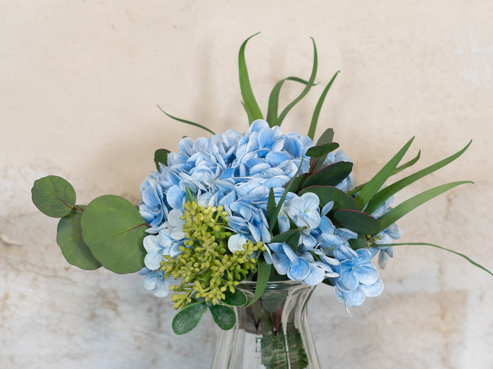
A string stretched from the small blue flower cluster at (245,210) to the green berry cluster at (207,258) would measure 1.6in.
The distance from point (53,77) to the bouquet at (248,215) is 12.2in.
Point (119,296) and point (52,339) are 3.1in apart.
